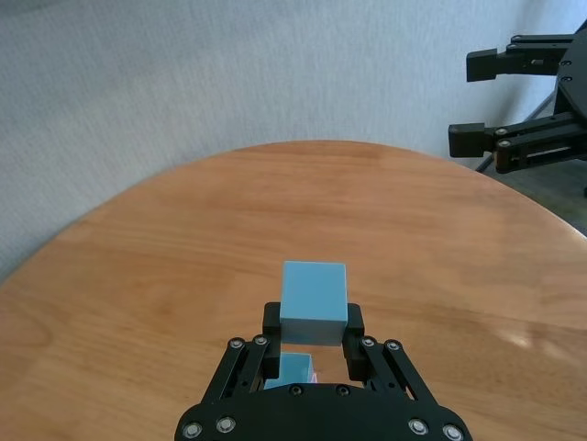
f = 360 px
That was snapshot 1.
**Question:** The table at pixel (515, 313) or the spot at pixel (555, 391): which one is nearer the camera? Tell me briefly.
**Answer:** the spot at pixel (555, 391)

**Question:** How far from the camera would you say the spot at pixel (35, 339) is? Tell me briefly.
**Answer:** Close to 0.32 m.

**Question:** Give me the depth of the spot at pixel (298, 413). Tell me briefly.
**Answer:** It's about 0.10 m away.

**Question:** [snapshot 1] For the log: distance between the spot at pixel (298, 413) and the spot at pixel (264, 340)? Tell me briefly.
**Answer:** It comes to 0.05 m.

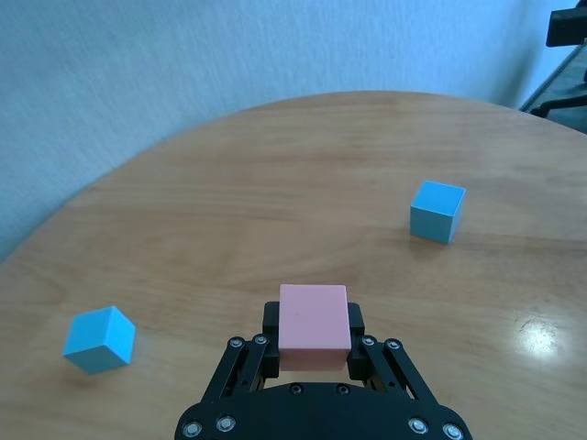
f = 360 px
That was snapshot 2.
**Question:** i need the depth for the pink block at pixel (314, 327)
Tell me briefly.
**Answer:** Roughly 0.15 m.

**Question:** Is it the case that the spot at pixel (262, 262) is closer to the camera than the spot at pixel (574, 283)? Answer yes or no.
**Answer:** no

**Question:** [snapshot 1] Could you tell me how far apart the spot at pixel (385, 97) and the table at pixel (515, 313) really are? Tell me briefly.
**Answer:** I get 0.63 m.

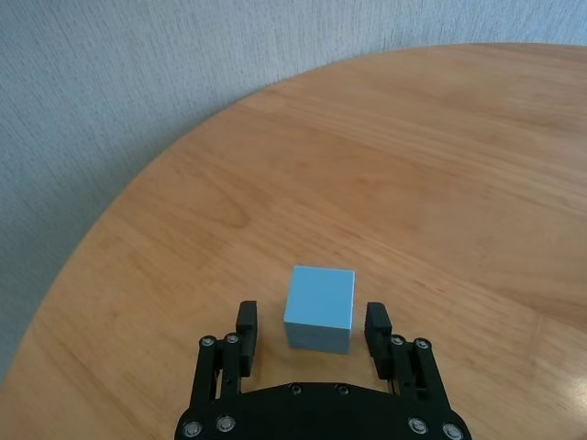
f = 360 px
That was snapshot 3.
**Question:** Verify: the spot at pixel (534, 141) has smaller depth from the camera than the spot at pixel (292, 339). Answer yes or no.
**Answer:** no

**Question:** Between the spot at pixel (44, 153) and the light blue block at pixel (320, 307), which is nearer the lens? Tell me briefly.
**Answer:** The light blue block at pixel (320, 307) is closer.

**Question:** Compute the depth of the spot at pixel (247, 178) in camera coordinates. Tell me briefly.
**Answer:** 0.27 m, roughly.

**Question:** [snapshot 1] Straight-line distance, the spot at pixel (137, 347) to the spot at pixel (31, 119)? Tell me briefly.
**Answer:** Approximately 0.26 m.

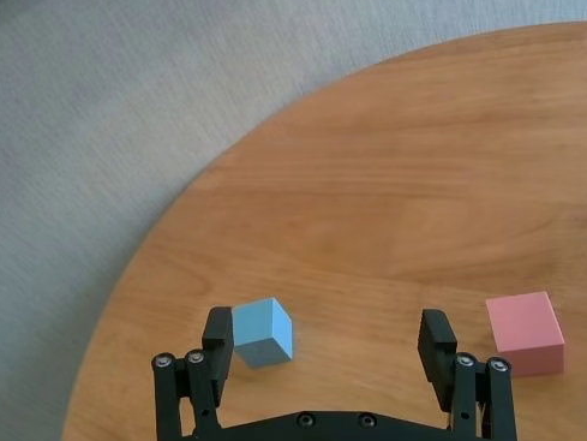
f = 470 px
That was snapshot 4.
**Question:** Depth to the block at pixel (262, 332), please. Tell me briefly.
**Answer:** About 0.29 m.

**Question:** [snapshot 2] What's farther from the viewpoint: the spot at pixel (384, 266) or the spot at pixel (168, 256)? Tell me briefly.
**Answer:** It's the spot at pixel (168, 256).

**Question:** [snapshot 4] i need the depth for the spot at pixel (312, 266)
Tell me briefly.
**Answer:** 0.35 m, roughly.

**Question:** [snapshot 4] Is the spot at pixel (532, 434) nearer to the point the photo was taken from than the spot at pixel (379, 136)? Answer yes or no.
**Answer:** yes

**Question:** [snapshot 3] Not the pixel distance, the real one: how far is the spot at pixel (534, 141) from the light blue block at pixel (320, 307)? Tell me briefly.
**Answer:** They're about 0.22 m apart.

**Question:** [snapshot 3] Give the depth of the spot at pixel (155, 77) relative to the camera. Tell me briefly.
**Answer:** I'd say 0.30 m.

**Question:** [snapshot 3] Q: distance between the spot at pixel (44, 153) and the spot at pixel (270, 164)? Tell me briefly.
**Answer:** I get 0.20 m.

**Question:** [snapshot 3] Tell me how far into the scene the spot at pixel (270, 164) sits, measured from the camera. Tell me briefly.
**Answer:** 0.27 m or so.

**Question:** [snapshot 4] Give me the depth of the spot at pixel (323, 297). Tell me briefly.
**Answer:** Maybe 0.33 m.

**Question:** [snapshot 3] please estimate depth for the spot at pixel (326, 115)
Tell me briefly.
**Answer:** The camera is 0.31 m from the spot at pixel (326, 115).

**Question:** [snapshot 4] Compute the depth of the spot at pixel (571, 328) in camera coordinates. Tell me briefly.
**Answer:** Close to 0.25 m.

